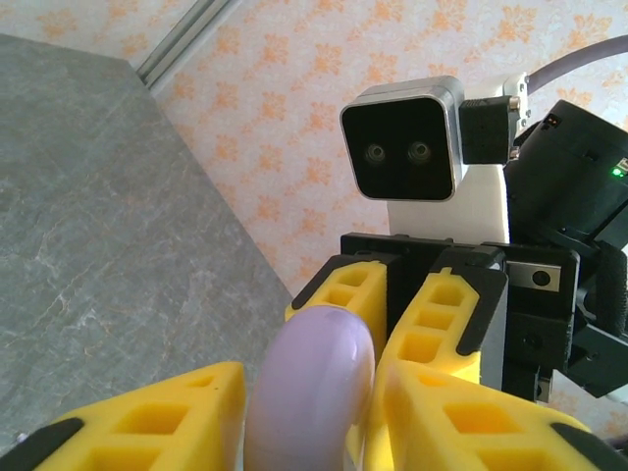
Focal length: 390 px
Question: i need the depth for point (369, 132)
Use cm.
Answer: I'd say 14.5 cm.

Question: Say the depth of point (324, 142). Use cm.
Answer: 67.9 cm, roughly.

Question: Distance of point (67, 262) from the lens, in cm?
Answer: Point (67, 262) sits about 39.5 cm away.

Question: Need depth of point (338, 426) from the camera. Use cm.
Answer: Depth: 7.2 cm.

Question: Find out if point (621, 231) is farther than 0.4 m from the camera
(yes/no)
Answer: no

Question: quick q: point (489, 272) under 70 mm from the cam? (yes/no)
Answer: no

